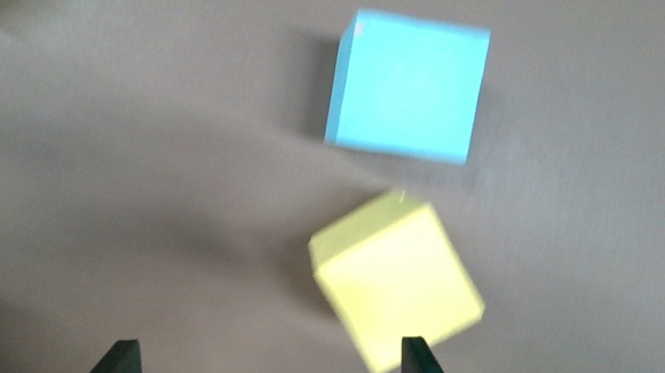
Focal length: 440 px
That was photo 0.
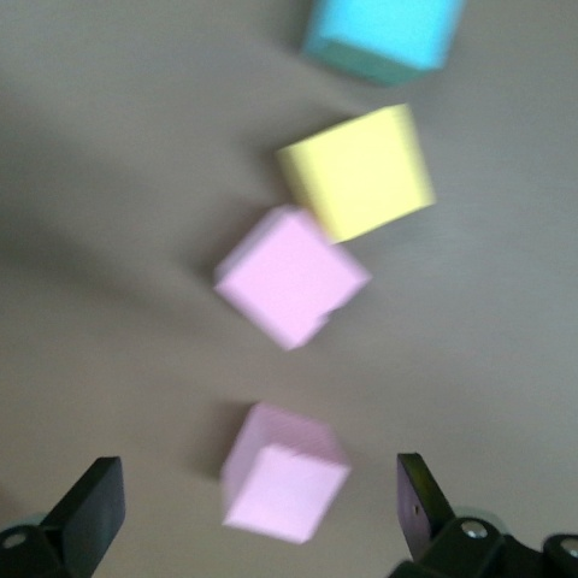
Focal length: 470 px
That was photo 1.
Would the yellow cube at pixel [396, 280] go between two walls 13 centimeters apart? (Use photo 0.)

Yep

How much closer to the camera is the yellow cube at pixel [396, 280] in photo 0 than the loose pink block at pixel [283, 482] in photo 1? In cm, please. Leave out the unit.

10.0

